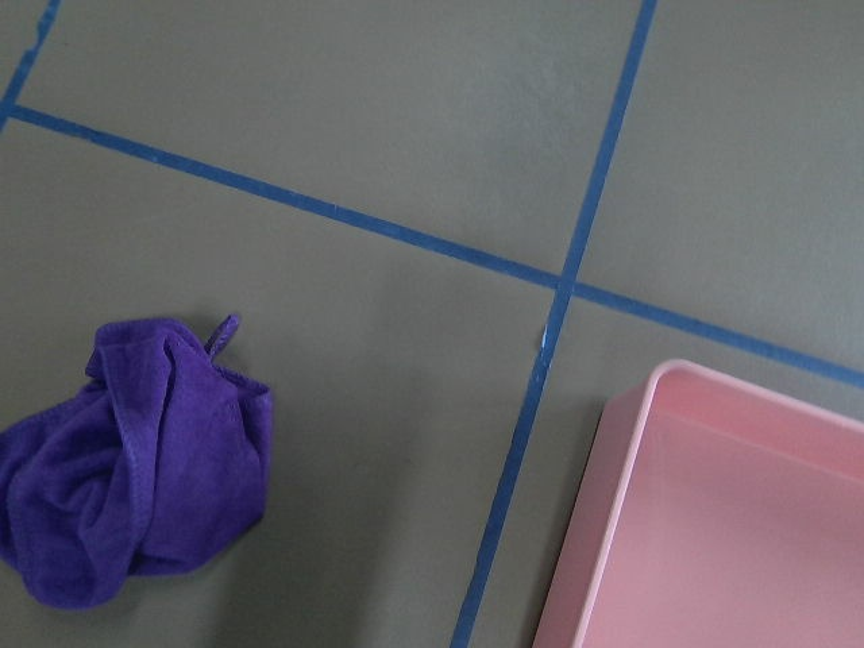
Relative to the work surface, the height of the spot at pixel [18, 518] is 2.6 centimetres.
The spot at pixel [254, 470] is 1.5 centimetres above the work surface.
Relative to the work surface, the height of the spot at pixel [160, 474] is 4.9 centimetres.
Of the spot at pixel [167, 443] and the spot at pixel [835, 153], the spot at pixel [835, 153] is lower.
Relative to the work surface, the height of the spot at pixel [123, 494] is 5.0 centimetres.
